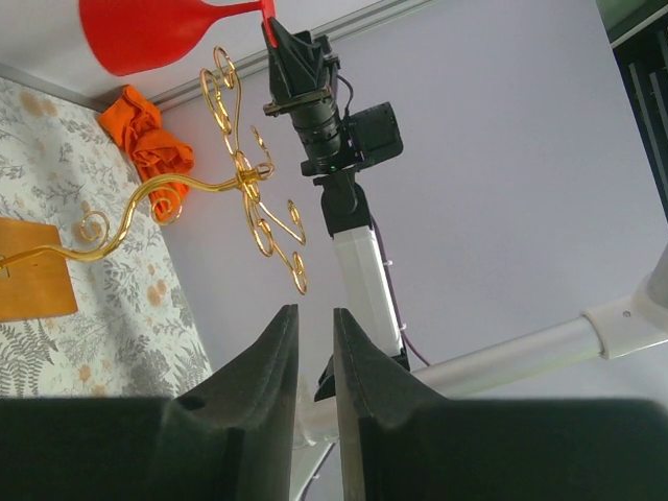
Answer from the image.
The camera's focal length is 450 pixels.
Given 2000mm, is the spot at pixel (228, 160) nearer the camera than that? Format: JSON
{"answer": true}

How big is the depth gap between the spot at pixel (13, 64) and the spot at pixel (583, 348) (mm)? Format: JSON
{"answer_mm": 425}

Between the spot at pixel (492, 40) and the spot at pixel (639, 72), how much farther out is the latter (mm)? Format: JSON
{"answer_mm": 1713}

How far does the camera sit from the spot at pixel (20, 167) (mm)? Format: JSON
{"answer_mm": 589}

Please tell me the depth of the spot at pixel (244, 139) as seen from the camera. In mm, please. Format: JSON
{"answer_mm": 958}

